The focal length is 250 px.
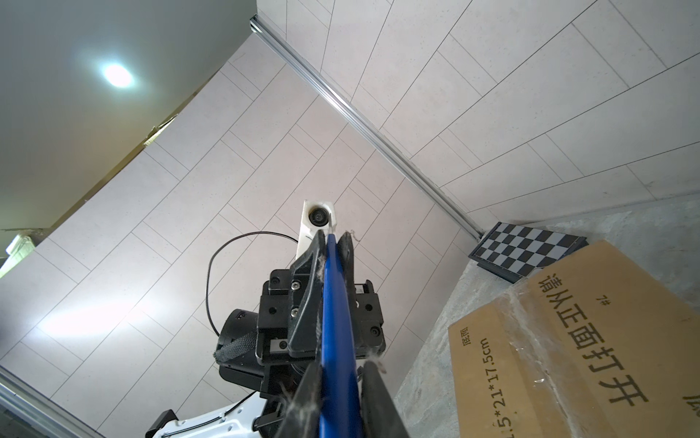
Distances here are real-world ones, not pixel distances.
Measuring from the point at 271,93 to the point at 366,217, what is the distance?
0.477 meters

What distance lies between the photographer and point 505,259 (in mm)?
584

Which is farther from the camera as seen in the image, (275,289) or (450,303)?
(450,303)

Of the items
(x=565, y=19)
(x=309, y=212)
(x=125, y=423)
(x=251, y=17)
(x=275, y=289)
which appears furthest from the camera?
(x=251, y=17)

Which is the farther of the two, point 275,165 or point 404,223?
point 404,223

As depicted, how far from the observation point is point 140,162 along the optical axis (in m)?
0.688

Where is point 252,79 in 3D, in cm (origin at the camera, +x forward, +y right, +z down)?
(77.1, -26.6, -46.1)

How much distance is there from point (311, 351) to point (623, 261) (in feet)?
1.007

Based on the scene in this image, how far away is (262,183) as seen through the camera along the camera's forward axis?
2.446 feet

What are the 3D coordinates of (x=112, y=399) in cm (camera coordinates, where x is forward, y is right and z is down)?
(59.8, -55.0, 37.1)

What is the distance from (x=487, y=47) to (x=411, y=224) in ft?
1.540

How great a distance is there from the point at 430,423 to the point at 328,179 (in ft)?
2.109

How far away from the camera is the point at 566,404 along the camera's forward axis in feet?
0.661

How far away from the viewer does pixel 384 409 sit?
0.213ft

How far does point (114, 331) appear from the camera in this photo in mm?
620

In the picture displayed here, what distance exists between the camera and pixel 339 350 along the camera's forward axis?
0.275ft

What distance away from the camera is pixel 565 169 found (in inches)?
20.18

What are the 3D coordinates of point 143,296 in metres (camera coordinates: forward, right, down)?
(0.644, -0.509, 0.145)

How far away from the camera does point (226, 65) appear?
76.2 cm

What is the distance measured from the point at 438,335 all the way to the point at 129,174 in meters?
0.948

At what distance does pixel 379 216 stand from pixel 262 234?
14.58 inches

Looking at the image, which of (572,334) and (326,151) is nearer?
(572,334)

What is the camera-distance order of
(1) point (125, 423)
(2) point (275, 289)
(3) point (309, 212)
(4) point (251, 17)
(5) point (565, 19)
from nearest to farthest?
(2) point (275, 289), (3) point (309, 212), (5) point (565, 19), (1) point (125, 423), (4) point (251, 17)
